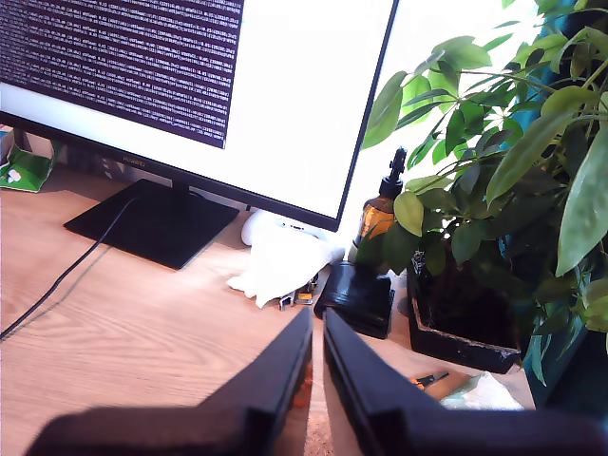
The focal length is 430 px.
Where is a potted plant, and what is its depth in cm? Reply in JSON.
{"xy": [501, 232], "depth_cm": 41.9}
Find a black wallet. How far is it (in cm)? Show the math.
Pixel: (359, 294)
Opposite edges: (325, 285), (390, 309)
Size in pixels = sqrt((390 - 325)^2 + (309 - 285)^2) = 69 px
Actual size ≈ 8.7 cm
Depth = focal length * actual size / size in pixels = 430 * 8.7 / 69 = 54.2 cm
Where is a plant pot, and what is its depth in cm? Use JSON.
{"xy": [431, 341], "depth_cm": 50.0}
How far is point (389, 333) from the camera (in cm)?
53.7
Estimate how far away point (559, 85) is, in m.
0.473
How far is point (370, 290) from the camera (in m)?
0.565
